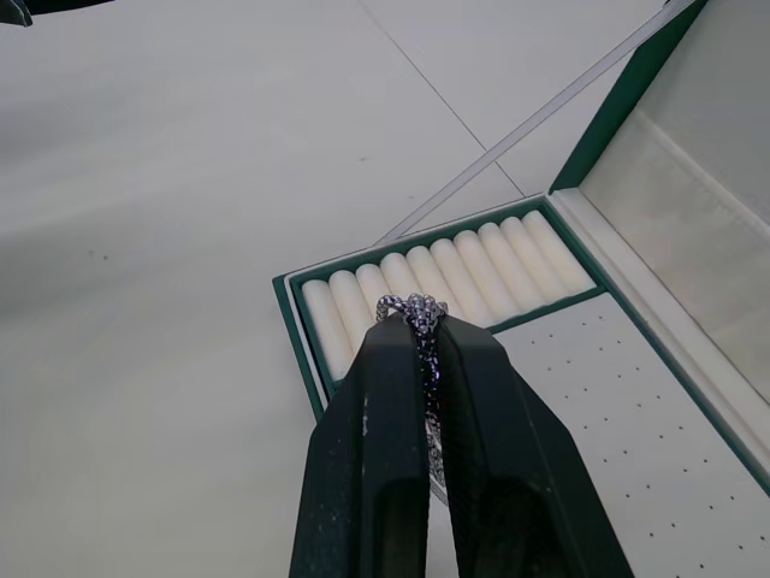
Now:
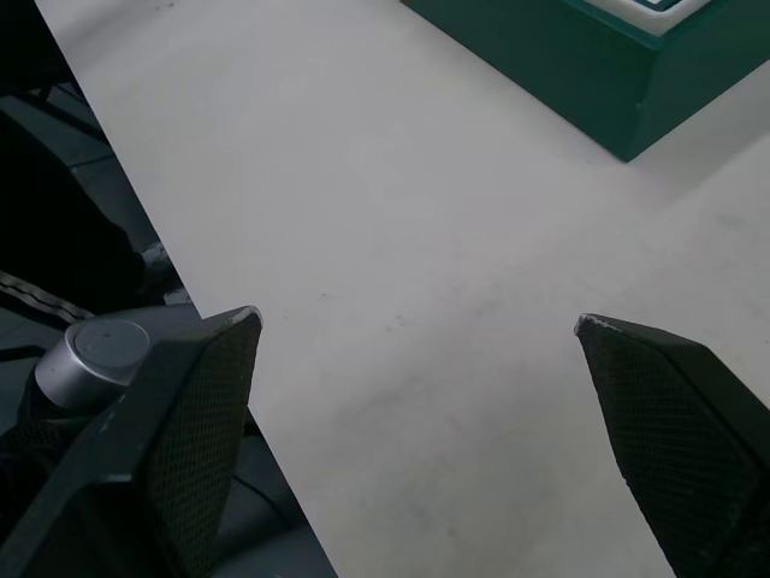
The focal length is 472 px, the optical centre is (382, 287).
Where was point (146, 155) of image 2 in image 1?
out of view
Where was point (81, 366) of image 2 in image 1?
out of view
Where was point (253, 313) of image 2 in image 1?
on the gripper
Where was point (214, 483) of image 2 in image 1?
on the gripper
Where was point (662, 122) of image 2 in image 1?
out of view
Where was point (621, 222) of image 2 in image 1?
out of view
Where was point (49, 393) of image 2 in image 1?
out of view
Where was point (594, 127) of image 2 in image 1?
out of view
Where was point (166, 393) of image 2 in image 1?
on the gripper
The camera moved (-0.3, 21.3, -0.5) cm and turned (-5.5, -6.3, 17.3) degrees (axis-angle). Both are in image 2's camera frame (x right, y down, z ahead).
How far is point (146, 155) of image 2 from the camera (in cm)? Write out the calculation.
In image 1: out of view, so can't triangulate
Depth ≈ 27.1 cm
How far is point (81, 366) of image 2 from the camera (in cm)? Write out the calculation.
In image 1: out of view, so can't triangulate
Depth ≈ 35.3 cm
